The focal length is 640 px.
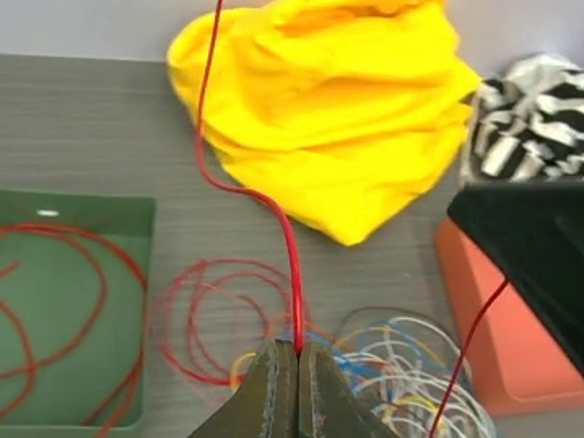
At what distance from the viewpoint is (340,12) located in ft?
2.011

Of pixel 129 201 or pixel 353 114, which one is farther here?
pixel 353 114

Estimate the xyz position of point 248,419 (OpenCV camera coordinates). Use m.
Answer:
(-0.007, 0.030, 0.094)

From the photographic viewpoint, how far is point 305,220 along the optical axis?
0.615 m

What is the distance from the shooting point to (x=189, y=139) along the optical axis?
67.0cm

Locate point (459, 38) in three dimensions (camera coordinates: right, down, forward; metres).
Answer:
(0.190, -0.203, 0.739)

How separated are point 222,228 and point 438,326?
0.756ft

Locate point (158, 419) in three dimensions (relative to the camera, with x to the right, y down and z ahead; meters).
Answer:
(-0.110, 0.164, 0.515)

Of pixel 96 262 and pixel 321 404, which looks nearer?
pixel 321 404

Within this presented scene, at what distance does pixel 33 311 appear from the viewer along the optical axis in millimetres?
541

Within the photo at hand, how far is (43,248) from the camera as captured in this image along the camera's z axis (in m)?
0.572

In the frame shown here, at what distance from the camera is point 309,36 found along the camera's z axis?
607mm

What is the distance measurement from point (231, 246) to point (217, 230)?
0.072ft

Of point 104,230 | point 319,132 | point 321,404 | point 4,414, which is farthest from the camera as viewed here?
point 319,132

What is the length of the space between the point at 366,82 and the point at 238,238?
0.628 ft

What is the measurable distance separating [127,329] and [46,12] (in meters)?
0.323

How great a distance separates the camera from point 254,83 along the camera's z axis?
601mm

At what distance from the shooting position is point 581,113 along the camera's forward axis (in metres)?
0.676

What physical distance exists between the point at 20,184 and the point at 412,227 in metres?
0.386

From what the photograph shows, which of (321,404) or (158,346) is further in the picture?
(158,346)

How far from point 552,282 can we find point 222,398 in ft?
1.317

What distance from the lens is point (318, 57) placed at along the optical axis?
574mm

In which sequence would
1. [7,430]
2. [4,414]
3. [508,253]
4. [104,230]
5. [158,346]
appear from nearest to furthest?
[508,253] < [7,430] < [4,414] < [158,346] < [104,230]
